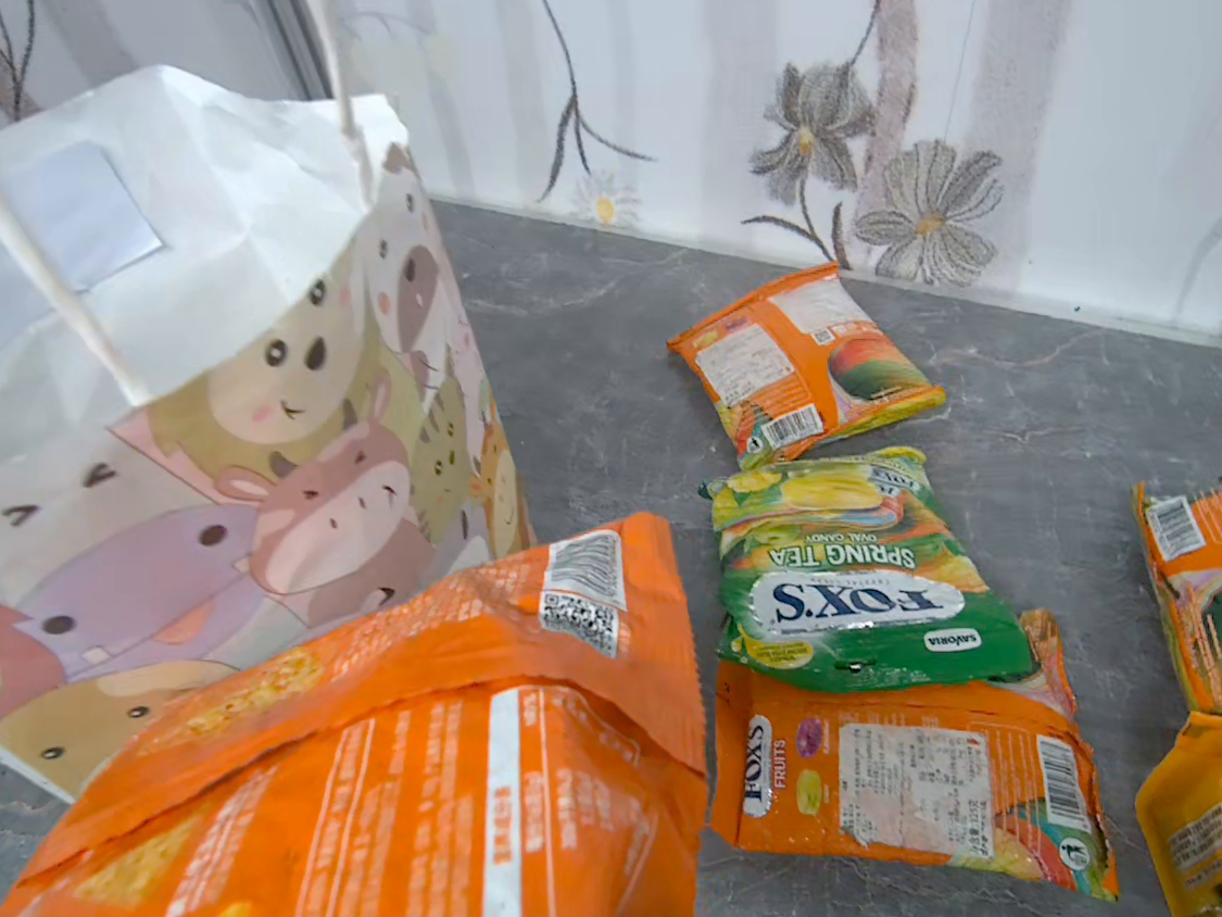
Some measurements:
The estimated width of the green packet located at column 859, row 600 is 12.6 cm.
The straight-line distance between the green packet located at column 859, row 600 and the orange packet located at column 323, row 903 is 30.6 cm.
